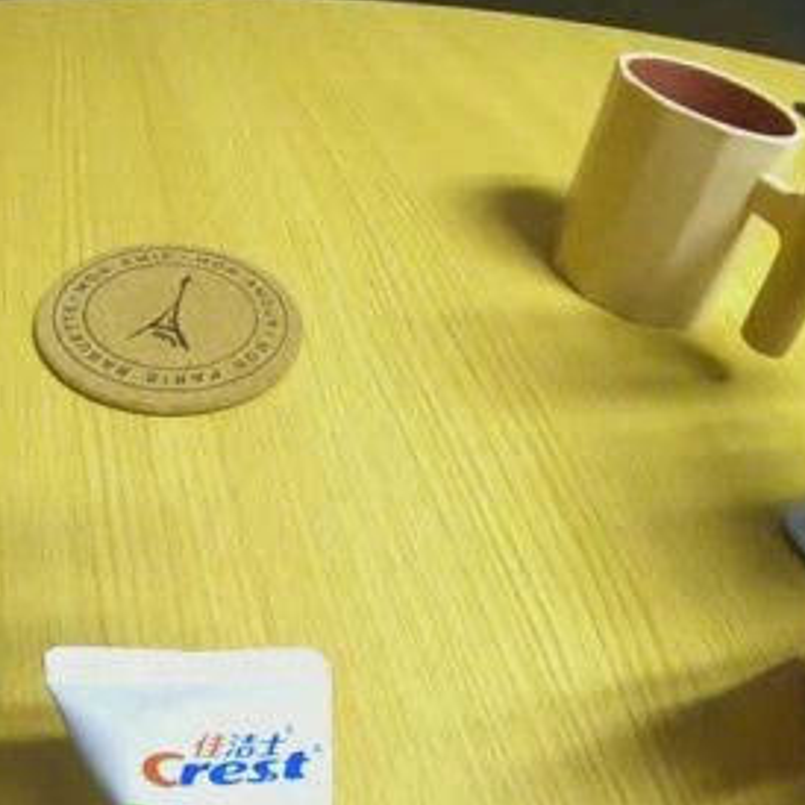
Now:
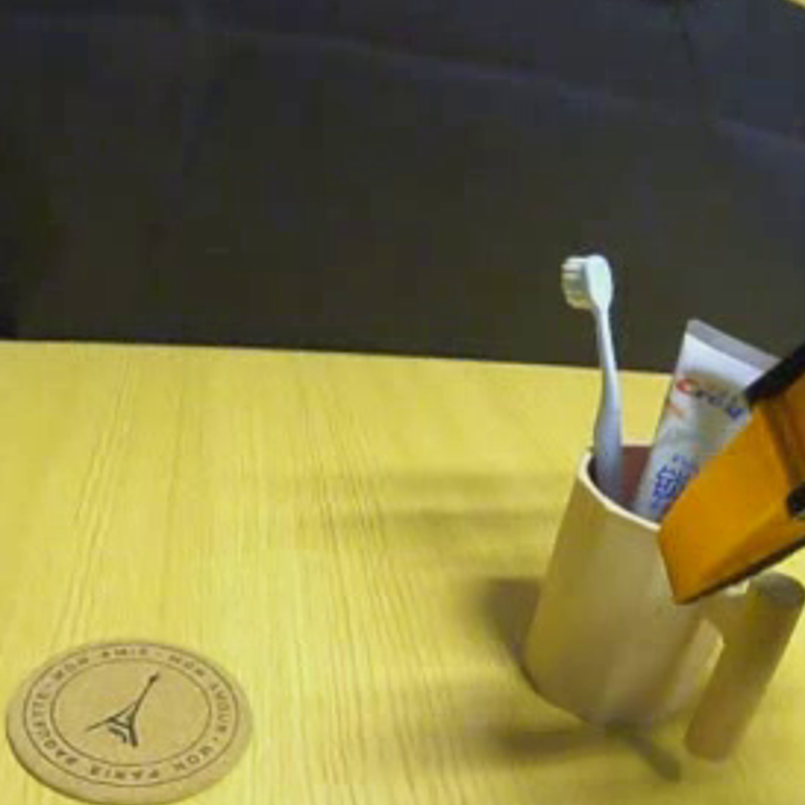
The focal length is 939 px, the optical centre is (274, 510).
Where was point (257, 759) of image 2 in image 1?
[315, 351]
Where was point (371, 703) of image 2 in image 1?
[411, 291]
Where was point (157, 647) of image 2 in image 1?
[179, 251]
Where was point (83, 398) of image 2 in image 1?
[23, 50]
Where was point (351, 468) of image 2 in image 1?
[323, 102]
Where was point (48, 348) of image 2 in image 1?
out of view
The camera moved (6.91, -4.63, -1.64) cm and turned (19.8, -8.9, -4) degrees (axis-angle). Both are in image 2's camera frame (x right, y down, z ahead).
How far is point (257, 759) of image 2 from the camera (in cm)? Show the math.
In image 1: (315, 351)
Lens distortion: too large to triangulate
Estimated depth: about 32.8 cm
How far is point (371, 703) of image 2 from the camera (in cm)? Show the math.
In image 1: (411, 291)
Lens distortion: too large to triangulate
Estimated depth: about 35.6 cm
